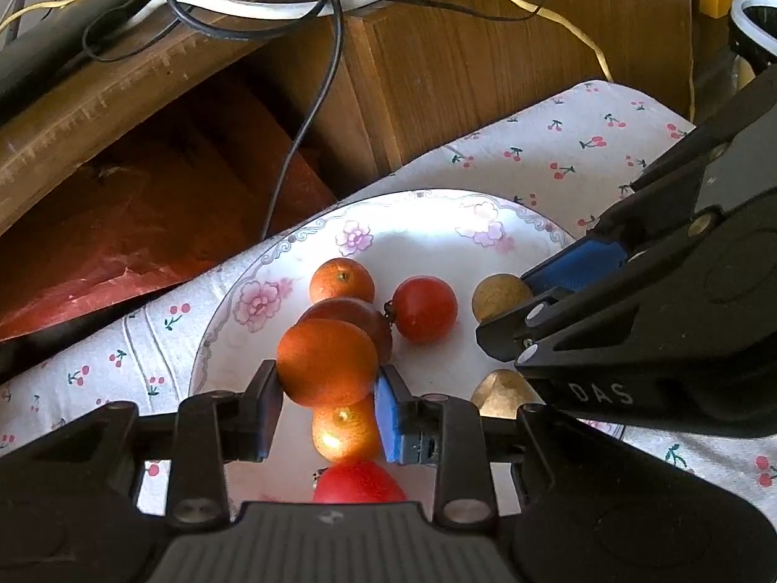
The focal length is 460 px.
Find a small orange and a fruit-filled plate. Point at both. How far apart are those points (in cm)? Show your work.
Small orange: pixel (339, 276), depth ~ 20.8 cm
Fruit-filled plate: pixel (459, 238), depth ~ 22.0 cm
Gap across the image ~ 6.2 cm
Depth gap = 22.0 - 20.8 = 1.2 cm
Straight-line distance = sqrt(gap across the image**2 + depth gap**2) = sqrt(6.2**2 + 1.2**2) = 6.3 cm
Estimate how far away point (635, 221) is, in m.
0.130
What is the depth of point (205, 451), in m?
0.077
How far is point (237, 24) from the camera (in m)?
0.178
